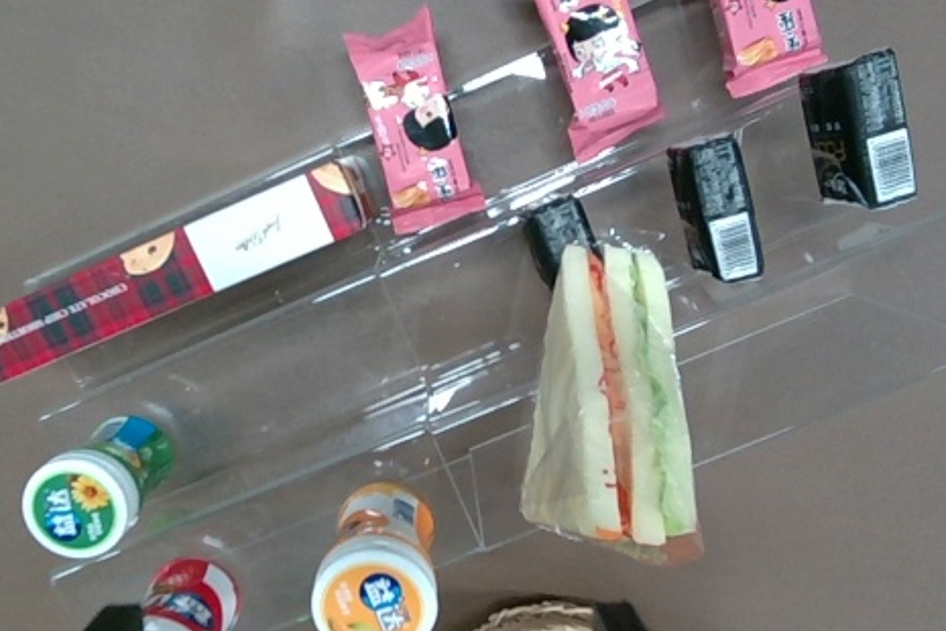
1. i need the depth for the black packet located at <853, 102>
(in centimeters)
37.8cm.
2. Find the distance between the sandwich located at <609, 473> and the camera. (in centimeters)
31.4cm.
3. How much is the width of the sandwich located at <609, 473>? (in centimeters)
6.8cm.
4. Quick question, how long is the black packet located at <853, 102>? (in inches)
2.8in.
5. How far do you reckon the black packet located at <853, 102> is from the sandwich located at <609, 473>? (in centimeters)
22.5cm.
